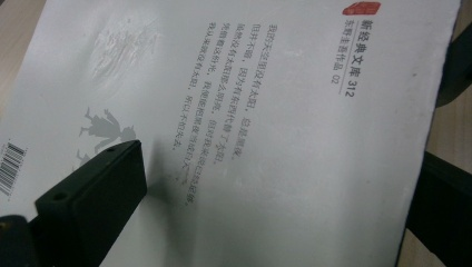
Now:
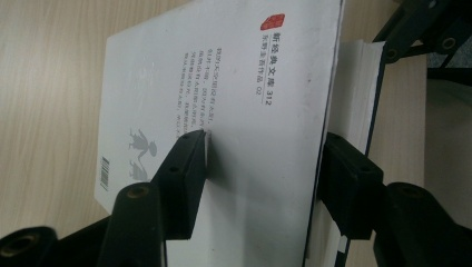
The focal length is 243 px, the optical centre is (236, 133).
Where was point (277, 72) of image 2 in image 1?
moved
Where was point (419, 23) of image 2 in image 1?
out of view
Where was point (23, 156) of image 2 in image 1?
out of view
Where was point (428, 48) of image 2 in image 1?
moved
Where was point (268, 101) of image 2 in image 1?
moved
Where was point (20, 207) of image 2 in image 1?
out of view
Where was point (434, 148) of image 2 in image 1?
out of view
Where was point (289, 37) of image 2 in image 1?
moved
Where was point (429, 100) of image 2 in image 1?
out of view
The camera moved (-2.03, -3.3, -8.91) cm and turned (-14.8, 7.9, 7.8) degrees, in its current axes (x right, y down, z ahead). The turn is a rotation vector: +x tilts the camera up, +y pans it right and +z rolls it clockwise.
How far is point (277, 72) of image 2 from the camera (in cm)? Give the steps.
Same point in image 1: it moved, so can't triangulate
Depth by eye ≈ 8.6 cm
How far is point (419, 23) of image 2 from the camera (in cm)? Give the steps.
Same point in image 1: out of view, so can't triangulate
Depth by eye ≈ 12.0 cm
